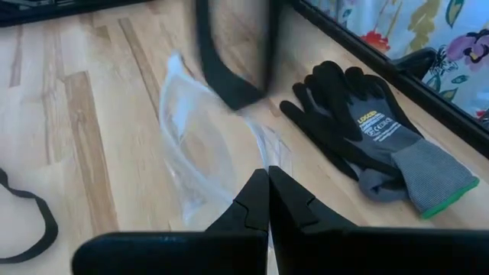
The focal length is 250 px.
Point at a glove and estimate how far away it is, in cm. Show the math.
Pixel: (354, 121)
Opposite edges: (312, 74), (442, 209)
Size in the image = √((442 − 312)² + (209 − 74)²) = 187 px
Actual size ≈ 21.3 cm
Depth = focal length × actual size / size in the image = 250 × 21.3 / 187 = 28.5 cm
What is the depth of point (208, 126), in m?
0.316
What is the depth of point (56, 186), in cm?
26.0
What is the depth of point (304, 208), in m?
0.068
